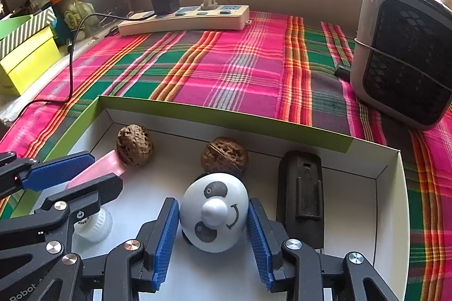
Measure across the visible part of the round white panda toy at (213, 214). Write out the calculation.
Actual size ≈ 4.4 cm
Edge pixels: (213, 173), (213, 252)
Size in the image = 252 − 173 = 79 px
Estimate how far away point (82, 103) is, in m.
0.231
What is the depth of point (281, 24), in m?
0.313
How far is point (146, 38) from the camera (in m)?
0.335
